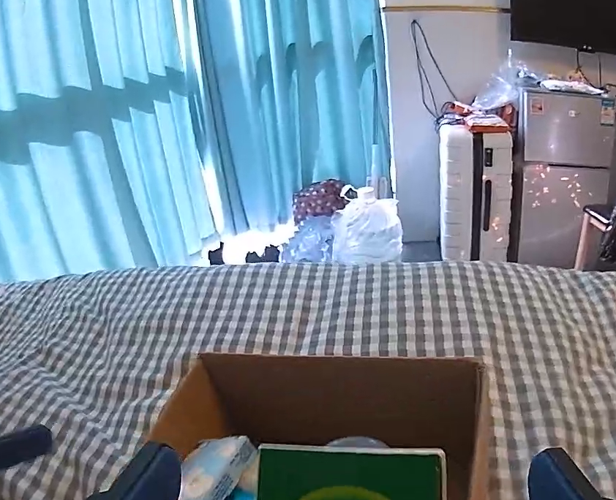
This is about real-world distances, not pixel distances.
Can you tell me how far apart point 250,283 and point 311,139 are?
184.3 centimetres

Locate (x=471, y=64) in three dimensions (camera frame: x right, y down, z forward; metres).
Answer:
(0.714, -0.876, 1.855)

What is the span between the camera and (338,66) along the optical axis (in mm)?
2105

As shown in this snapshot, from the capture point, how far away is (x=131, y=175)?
1.62 metres

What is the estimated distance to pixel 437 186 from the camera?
2.13 meters

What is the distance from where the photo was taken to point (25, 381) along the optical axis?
1.501 ft

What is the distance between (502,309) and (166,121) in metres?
1.78

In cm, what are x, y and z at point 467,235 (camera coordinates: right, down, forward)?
(65.3, -7.0, 178.3)

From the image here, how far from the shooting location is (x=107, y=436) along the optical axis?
40.0cm

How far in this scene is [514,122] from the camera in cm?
165.7

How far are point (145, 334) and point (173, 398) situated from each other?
253mm

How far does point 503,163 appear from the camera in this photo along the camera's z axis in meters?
1.61

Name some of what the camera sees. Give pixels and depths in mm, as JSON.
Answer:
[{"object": "white suitcase", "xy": [460, 191], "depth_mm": 1708}, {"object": "blue floral tissue pack", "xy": [217, 477], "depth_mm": 270}, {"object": "open cardboard box", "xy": [336, 377], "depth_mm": 313}, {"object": "small fridge", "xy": [560, 166], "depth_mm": 1605}]

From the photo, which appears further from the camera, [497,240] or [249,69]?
[249,69]

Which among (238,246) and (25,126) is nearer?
(25,126)

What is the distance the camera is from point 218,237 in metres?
2.39

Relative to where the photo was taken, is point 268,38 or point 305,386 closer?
point 305,386

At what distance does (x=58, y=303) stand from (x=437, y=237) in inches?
74.58
